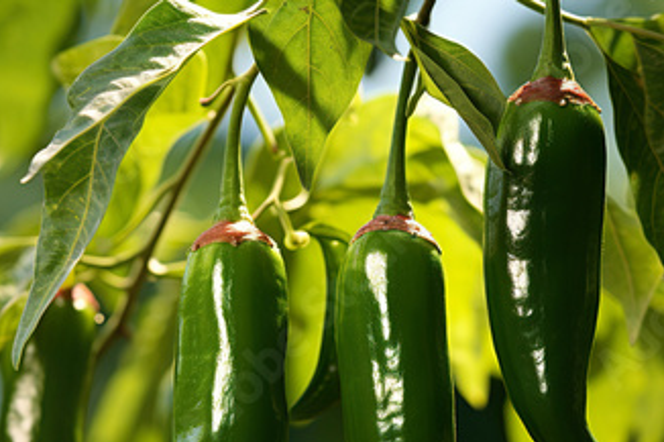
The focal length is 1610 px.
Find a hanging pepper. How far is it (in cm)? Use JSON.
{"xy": [396, 398], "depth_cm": 34.2}
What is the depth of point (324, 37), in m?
0.356
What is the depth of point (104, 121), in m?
0.330
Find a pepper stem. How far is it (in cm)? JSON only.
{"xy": [398, 151], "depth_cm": 36.5}
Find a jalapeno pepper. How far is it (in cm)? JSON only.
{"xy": [229, 406], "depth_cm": 35.0}
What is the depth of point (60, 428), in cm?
42.1
